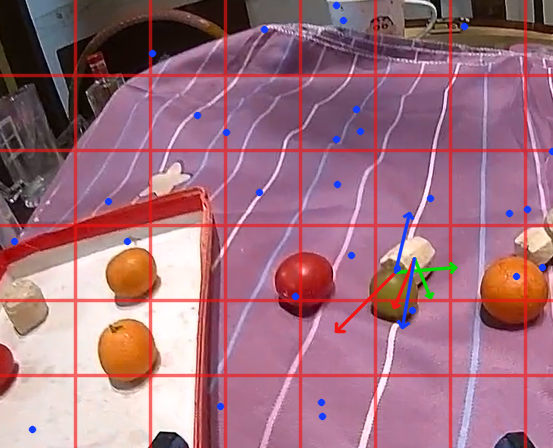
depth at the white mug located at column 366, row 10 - 54.6 cm
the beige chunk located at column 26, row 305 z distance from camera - 30.4 cm
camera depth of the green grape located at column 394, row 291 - 23.6 cm
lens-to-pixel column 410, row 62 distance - 57.2 cm
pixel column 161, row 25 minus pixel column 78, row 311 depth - 133.3 cm
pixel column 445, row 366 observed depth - 20.9 cm
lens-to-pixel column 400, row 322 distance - 23.8 cm
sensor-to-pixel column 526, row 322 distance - 21.7 cm
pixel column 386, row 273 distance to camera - 24.1 cm
